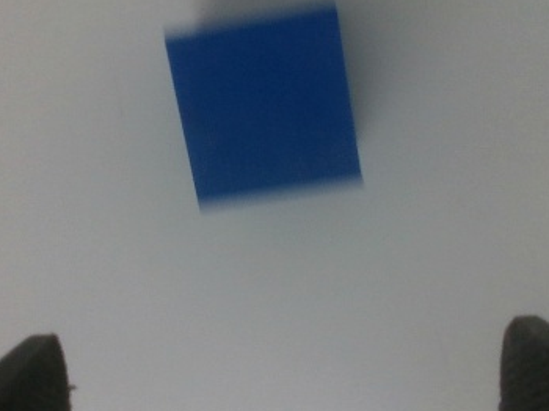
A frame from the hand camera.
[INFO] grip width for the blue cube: 0.047m.
